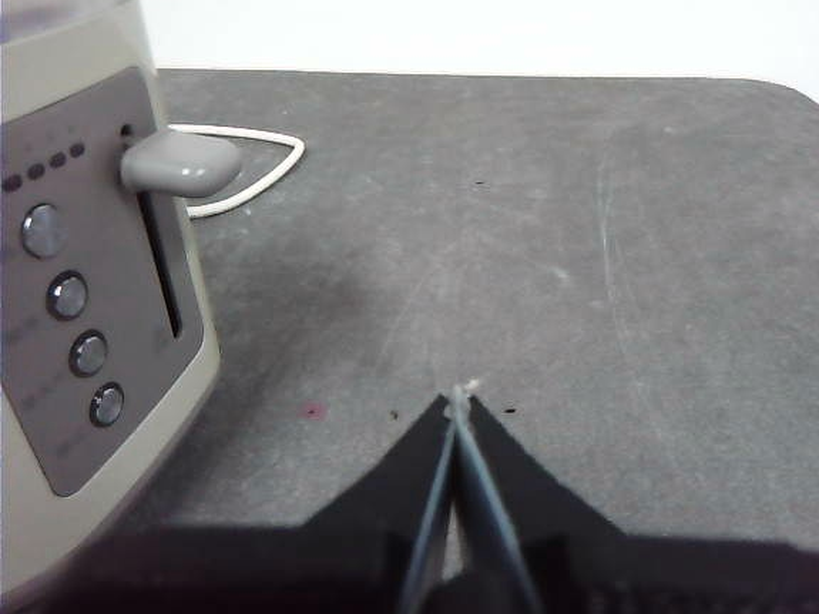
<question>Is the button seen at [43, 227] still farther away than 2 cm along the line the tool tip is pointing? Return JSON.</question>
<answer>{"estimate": true}</answer>
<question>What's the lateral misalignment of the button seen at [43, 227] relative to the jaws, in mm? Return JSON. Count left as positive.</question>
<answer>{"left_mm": 111}</answer>
